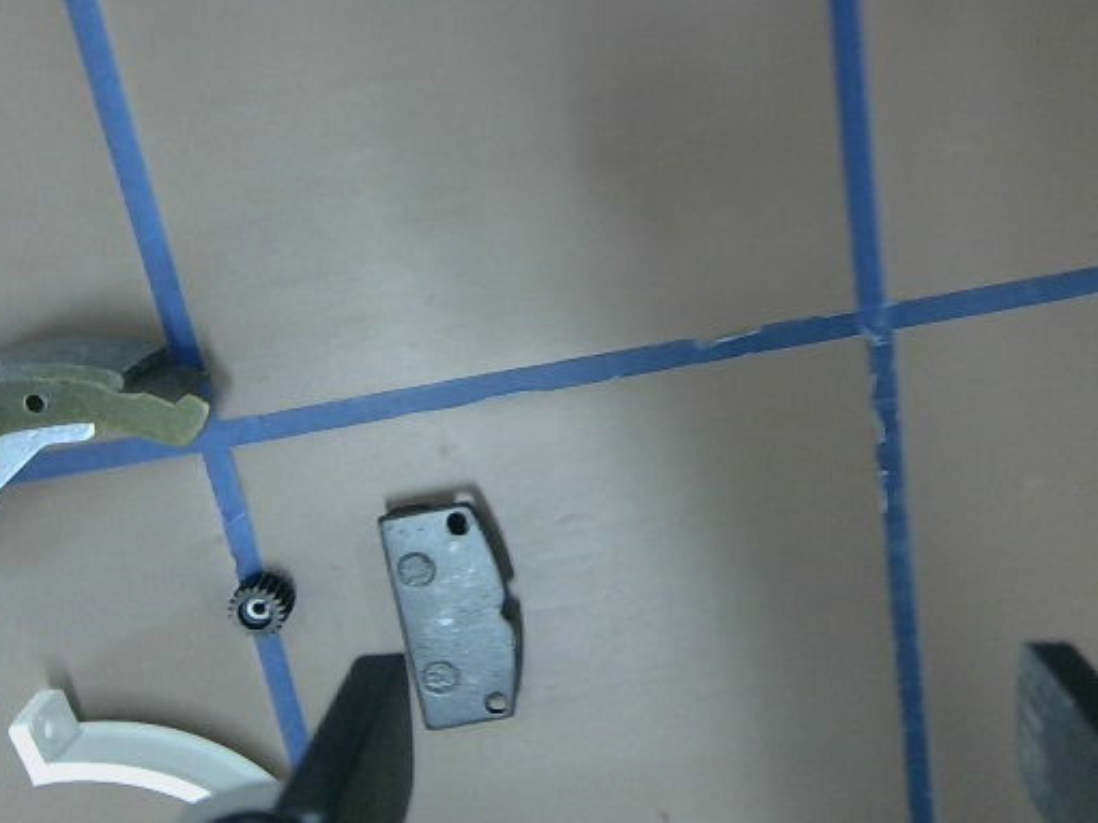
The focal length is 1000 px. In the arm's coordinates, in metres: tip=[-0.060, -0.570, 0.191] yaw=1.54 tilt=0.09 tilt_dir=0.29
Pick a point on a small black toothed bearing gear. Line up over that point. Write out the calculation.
Small black toothed bearing gear: pixel (263, 602)
Spot straight below the gripper: (651, 363)
Offset right in the image ≈ -0.143 m
Offset up in the image ≈ -0.085 m
Image right, in the arm's axes = (cos(yaw), sin(yaw)) = (cos(1.54), sin(1.54)) = (0.031, 1.000)
Image up, in the arm's axes = (-sin(yaw), cos(yaw)) = (-1.000, 0.031)
Move = offset right * image right + offset up * image up = -0.143 * (0.031, 1.000) + (-0.085) * (-1.000, 0.031) = (0.081, -0.146) m
Goal = tip + move = (-0.060, -0.570) + (0.081, -0.146) = (0.021, -0.716) m
Distance to move = sqrt(0.081^2 + (-0.146)^2) = 0.167 m
Lined up before the move (within 0.02 m)? 0.167 >= 0.02, so no
